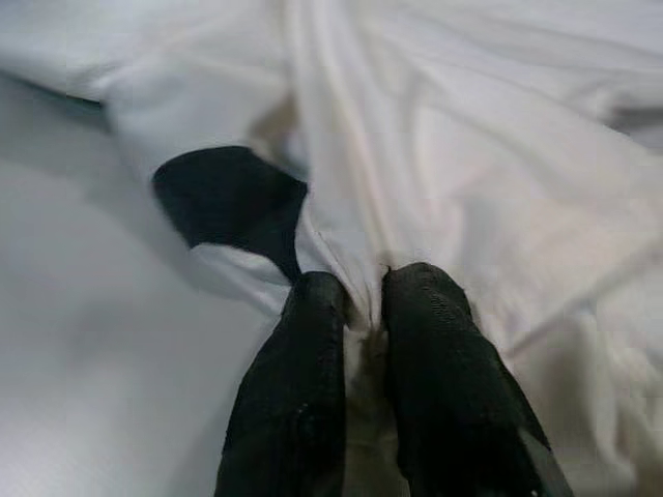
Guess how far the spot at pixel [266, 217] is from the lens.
About 105 millimetres.
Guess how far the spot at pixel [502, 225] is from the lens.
About 102 millimetres.
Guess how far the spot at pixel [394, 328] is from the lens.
About 76 millimetres.
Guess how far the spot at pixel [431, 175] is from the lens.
About 112 millimetres.
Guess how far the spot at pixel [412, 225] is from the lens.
About 104 millimetres.
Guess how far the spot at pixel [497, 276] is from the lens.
About 95 millimetres.
